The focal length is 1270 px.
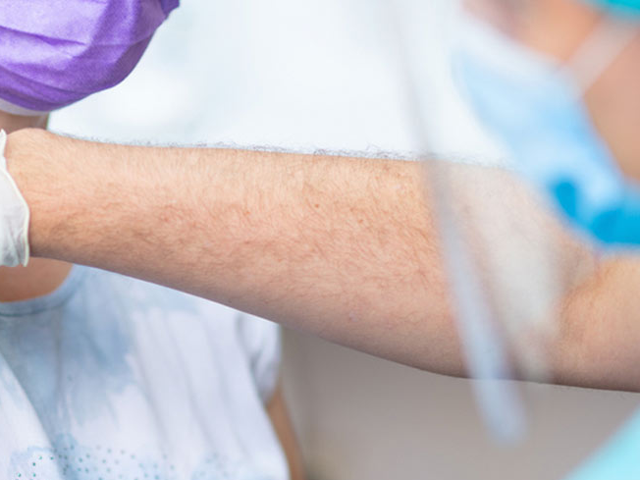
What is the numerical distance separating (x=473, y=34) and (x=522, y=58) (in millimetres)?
42

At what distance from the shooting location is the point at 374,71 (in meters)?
2.90

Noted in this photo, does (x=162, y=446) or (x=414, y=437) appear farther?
(x=414, y=437)

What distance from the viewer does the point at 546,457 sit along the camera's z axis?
295 cm

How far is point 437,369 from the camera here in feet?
4.29

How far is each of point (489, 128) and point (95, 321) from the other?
686mm

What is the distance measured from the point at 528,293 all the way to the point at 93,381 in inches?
21.7

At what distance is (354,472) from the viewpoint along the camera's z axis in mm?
2914

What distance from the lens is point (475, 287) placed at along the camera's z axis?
0.85 metres

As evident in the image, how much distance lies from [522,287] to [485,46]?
22 centimetres

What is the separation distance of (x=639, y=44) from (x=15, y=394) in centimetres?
73

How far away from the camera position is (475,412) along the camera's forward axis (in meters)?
2.91

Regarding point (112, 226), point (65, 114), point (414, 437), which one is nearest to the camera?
point (112, 226)

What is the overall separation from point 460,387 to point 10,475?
1.84 m

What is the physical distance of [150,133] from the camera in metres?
2.62

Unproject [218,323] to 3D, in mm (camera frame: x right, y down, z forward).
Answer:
(-118, 97, 1471)

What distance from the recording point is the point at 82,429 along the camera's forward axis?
1259 millimetres

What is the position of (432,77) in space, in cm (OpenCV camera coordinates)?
(7, -10, 80)

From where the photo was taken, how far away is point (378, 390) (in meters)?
2.91

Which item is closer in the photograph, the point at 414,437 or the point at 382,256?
the point at 382,256

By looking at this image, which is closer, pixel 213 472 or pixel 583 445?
pixel 213 472

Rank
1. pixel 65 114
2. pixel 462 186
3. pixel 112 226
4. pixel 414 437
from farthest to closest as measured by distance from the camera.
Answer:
pixel 414 437
pixel 65 114
pixel 112 226
pixel 462 186

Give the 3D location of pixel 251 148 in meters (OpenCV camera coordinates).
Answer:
(-0.07, -0.09, 1.31)
